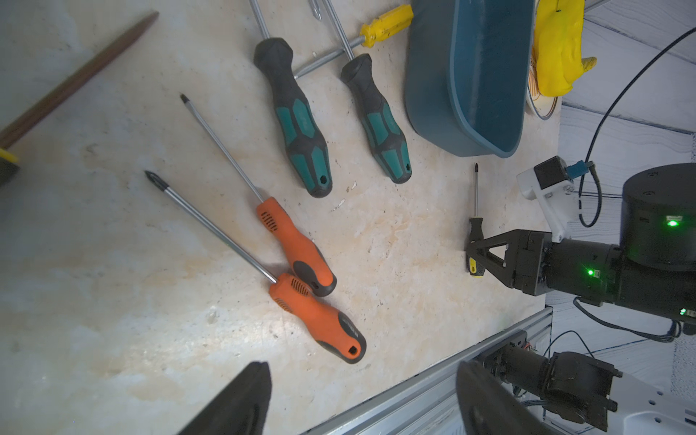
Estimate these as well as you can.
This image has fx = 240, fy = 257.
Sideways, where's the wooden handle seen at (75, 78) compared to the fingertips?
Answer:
left by 13.7 centimetres
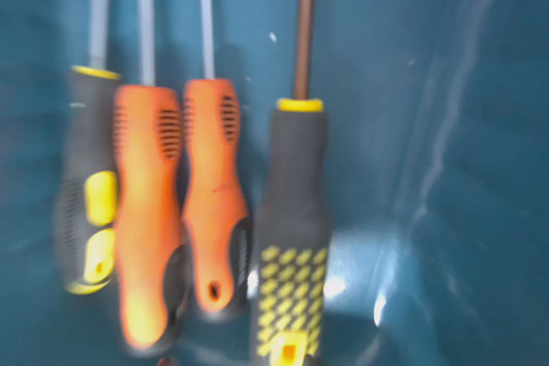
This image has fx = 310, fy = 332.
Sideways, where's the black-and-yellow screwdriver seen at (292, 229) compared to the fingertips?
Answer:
right by 1.6 centimetres
